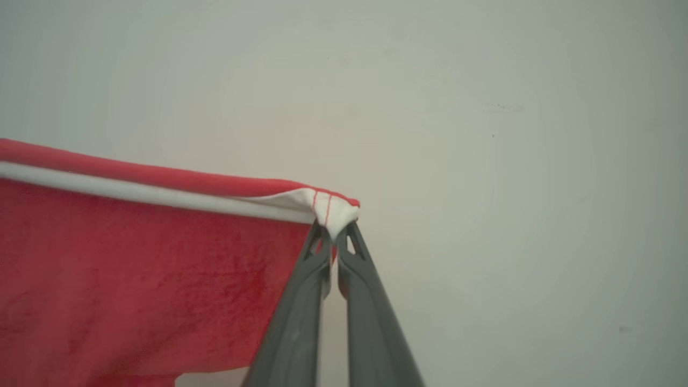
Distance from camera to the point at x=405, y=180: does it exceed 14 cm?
yes

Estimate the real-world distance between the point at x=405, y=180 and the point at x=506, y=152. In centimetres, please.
about 13.0 cm

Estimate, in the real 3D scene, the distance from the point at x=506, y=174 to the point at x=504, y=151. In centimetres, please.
about 2.9 cm

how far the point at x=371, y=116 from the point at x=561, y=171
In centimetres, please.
about 24.9 cm

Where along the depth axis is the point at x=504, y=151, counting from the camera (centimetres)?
about 32.6 cm

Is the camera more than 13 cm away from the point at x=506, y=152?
yes

